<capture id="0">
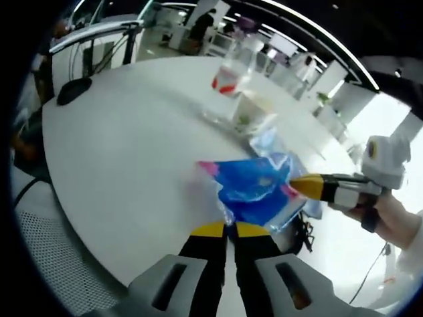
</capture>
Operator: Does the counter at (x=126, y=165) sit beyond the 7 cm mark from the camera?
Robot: Yes.
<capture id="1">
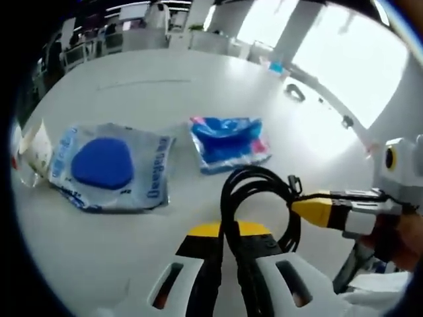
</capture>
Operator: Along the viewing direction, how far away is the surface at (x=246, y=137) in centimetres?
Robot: 23.3 cm.
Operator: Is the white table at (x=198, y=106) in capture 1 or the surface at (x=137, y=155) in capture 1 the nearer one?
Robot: The surface at (x=137, y=155) in capture 1.
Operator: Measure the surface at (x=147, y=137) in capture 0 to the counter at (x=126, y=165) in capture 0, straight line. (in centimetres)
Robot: 5.6 cm.
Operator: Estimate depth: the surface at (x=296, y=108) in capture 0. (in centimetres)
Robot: 67.5 cm.
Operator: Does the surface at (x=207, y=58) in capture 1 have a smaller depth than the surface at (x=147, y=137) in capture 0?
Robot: No.
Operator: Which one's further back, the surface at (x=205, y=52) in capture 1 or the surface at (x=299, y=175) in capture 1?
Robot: The surface at (x=205, y=52) in capture 1.
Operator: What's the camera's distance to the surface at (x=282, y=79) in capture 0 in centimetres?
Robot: 123.5 cm.
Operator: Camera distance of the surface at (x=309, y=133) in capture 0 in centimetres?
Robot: 51.2 cm.
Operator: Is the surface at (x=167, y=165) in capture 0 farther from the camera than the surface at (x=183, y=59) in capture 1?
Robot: No.
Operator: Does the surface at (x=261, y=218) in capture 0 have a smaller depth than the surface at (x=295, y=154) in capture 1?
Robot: Yes.
